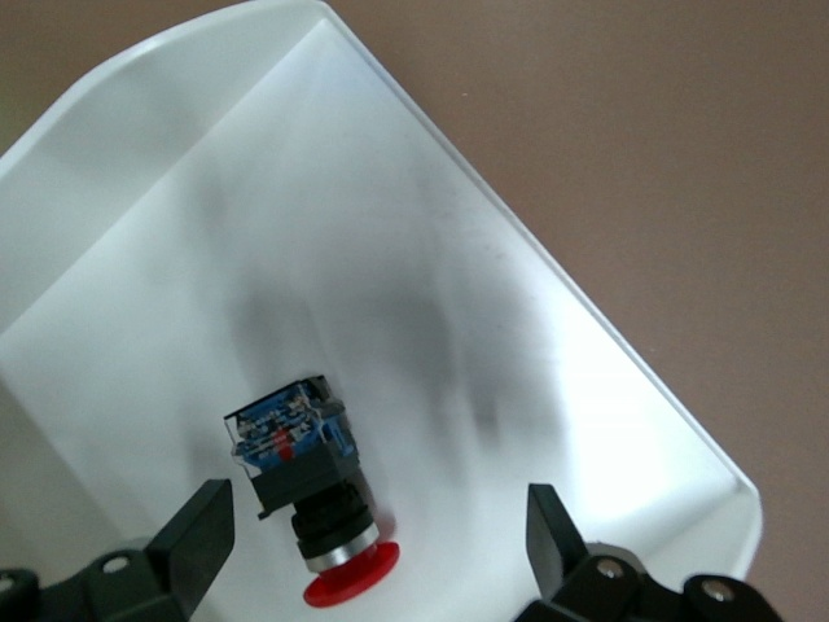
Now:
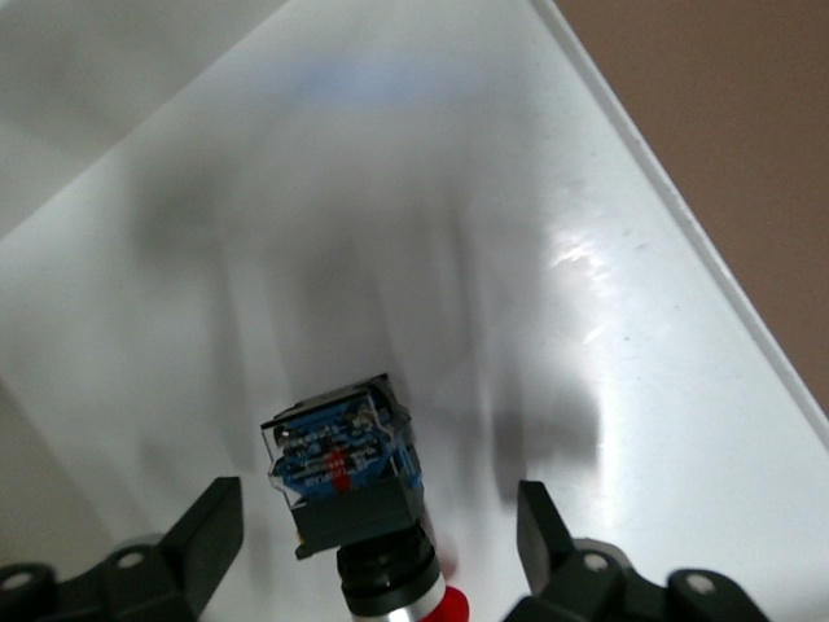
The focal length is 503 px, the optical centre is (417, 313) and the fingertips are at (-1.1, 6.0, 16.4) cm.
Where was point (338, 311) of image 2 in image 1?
[282, 331]
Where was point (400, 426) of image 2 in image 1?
[334, 413]
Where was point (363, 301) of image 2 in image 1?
[300, 322]
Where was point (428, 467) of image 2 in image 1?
[362, 446]
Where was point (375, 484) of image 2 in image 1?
[310, 451]
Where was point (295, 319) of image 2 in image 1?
[250, 339]
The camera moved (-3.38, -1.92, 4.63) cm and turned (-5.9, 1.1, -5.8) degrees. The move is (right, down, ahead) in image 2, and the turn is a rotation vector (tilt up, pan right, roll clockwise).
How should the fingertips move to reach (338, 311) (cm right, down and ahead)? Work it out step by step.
Match in image 1: (282, 331)
Lens distortion: small
With the camera's turn undone = (282, 331) rotated by (5.9, -1.1, 5.8) degrees = (273, 265)
Parallax in x = 273 − 338 = -65 px
Pixels from centre = 273 − 417 = -144 px
Depth = (focal length × move right − pixels from centre × move ahead) ÷ parallax = (503 × (-3.38) − (-144) × 4.63) ÷ (-65) = (-1700.14 − (-666.72)) ÷ (-65) = -1033.42 ÷ (-65) = 15.9 cm
Right of the camera = (x − centre x) × depth ÷ focal length = (338 − 417) × 15.9 ÷ 503 = -2.5 cm
Down from the camera = (y − centre y) × depth ÷ focal length = (311 − 313) × 15.9 ÷ 503 = -0.1 cm
From the fingertips = (right, down, depth) − fingertips = (-2.5, -0.1, 15.9) − (-1.1, 6.0, 16.4) = (-1.4, -6.1, -0.5) cm
If I closed now, would that point be between the fingertips? no
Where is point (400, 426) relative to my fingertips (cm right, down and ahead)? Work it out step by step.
Match in image 1: (334, 413)
Lens distortion: small
With the camera's turn undone = (334, 413) rotated by (5.9, -1.1, 5.8) degrees = (318, 351)
Parallax in x = 318 − 400 = -82 px
Pixels from centre = 318 − 417 = -99 px
Depth = (focal length × move right − pixels from centre × move ahead) ÷ parallax = (503 × (-3.38) − (-99) × 4.63) ÷ (-82) = (-1700.14 − (-458.37)) ÷ (-82) = -1241.77 ÷ (-82) = 15.1 cm
Right of the camera = (x − centre x) × depth ÷ focal length = (400 − 417) × 15.1 ÷ 503 = -0.5 cm
Down from the camera = (y − centre y) × depth ÷ focal length = (426 − 313) × 15.1 ÷ 503 = 3.4 cm
From the fingertips = (right, down, depth) − fingertips = (-0.5, 3.4, 15.1) − (-1.1, 6.0, 16.4) = (0.6, -2.6, -1.3) cm
If I closed now, would that point be between the fingertips? no
